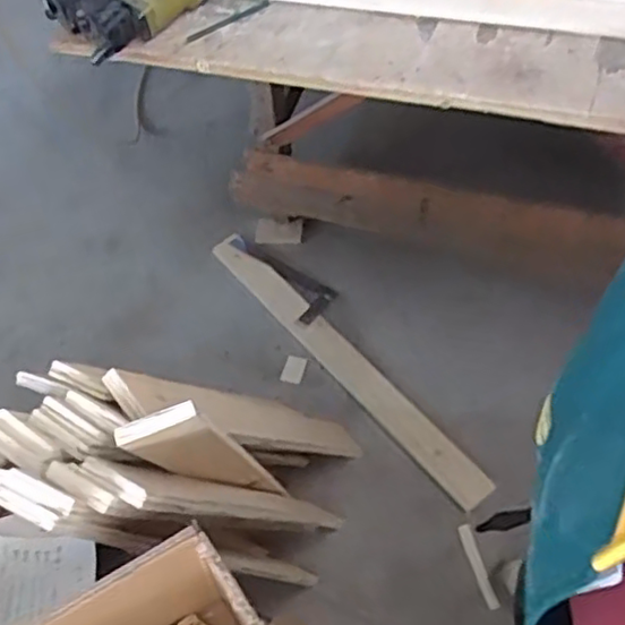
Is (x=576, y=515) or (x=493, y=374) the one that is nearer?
(x=576, y=515)

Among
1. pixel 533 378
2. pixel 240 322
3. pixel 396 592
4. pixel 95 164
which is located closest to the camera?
pixel 396 592

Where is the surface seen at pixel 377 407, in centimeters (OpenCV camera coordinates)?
(12.4, 18.8, 147.9)

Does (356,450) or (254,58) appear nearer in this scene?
(254,58)

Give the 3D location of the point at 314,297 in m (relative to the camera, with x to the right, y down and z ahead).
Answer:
(-0.001, -0.036, 1.669)

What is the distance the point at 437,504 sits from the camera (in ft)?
4.603

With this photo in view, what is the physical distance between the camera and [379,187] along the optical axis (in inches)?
61.85

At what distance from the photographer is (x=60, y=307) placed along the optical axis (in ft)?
5.619

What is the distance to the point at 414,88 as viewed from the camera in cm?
104.2

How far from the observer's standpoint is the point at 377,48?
1.096 m

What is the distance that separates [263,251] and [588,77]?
0.892 meters

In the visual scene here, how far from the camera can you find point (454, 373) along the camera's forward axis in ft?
4.970

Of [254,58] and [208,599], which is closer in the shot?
[208,599]

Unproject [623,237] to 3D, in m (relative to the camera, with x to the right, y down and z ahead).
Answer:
(0.572, -0.142, 1.439)

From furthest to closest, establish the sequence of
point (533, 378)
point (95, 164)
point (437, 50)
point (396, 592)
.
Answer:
point (95, 164) > point (533, 378) > point (396, 592) > point (437, 50)

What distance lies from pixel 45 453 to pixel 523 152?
4.202 feet

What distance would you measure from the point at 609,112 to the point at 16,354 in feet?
3.991

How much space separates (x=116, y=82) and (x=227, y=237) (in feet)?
2.216

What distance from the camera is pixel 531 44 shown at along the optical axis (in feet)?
3.500

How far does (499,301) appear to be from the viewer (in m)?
1.604

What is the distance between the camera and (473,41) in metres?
1.085

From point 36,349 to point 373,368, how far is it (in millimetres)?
742

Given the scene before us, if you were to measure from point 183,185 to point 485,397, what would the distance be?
99.8 centimetres
